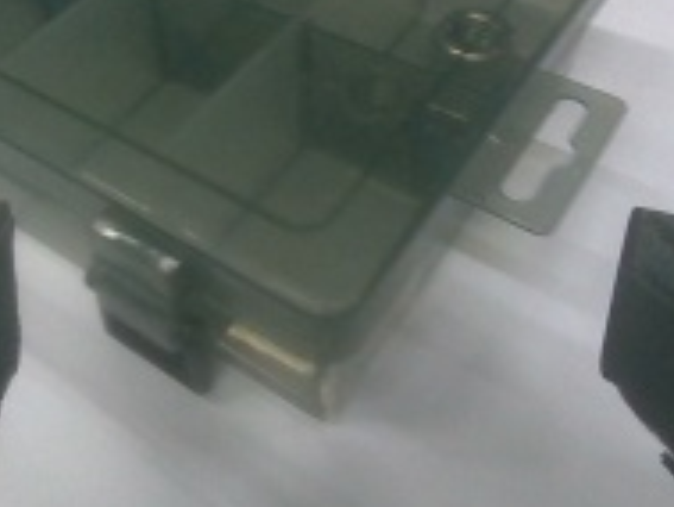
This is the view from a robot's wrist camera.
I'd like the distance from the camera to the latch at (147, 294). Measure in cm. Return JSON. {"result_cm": 14.4}
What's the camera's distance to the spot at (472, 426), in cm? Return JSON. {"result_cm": 16.4}
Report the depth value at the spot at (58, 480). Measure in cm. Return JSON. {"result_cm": 15.3}
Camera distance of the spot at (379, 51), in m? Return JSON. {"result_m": 0.168}
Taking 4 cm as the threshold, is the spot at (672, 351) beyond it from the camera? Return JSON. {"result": true}
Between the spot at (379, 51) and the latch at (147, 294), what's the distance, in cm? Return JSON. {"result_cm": 7.2}
